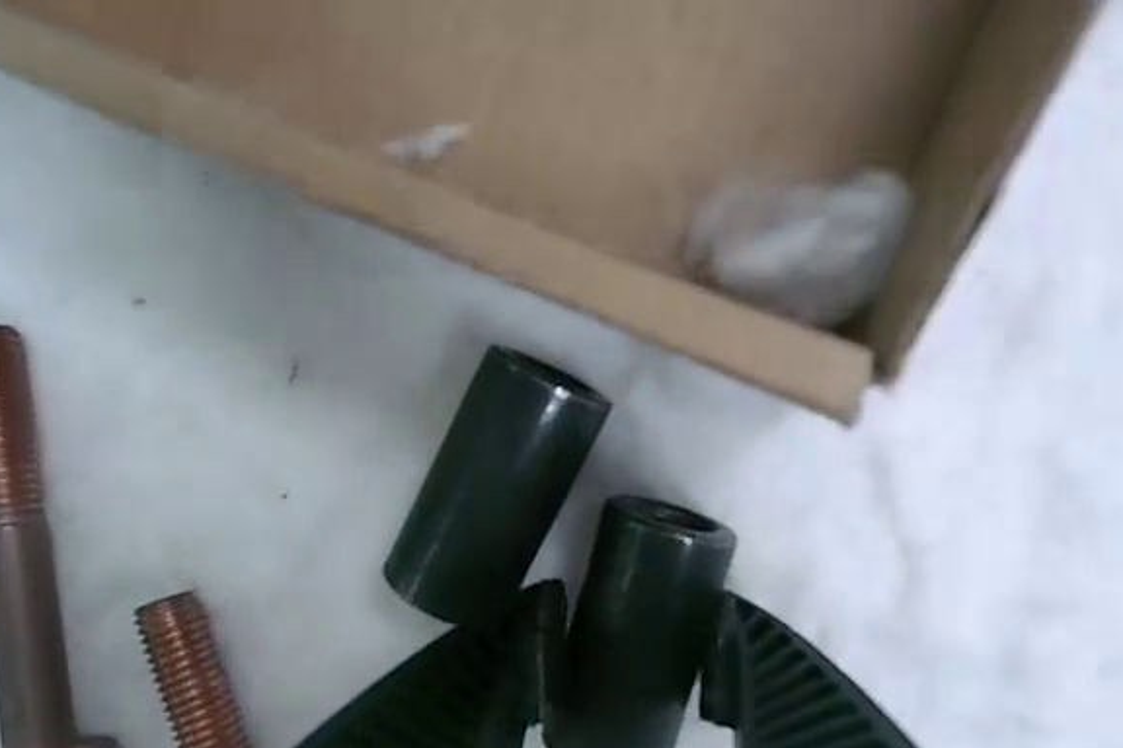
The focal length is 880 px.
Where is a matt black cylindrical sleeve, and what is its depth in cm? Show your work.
Position in the image: (636, 678)
Edge pixels: (570, 619), (702, 665)
Span in the image = √((702 − 570)² + (665 − 619)²) = 140 px
True span ≈ 1.9 cm
Distance from the camera = focal length × true span ÷ span in the image = 880 × 1.9 ÷ 140 = 11.9 cm
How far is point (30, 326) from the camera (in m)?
0.138
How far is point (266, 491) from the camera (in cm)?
13.8
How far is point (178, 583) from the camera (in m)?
0.141
